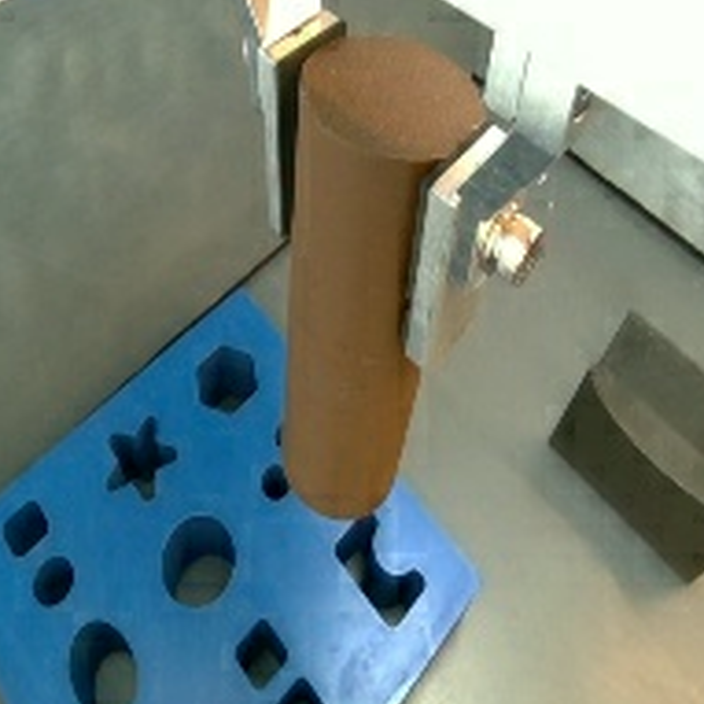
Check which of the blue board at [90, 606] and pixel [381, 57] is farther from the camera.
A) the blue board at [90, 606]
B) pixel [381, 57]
A)
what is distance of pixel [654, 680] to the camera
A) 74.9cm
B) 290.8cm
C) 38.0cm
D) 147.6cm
C)
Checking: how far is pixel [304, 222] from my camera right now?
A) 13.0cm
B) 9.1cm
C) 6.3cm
A)
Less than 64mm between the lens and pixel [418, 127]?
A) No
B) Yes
A)
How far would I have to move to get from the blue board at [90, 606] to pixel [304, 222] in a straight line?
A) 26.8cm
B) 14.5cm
A)
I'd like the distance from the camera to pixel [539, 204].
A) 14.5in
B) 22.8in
B)
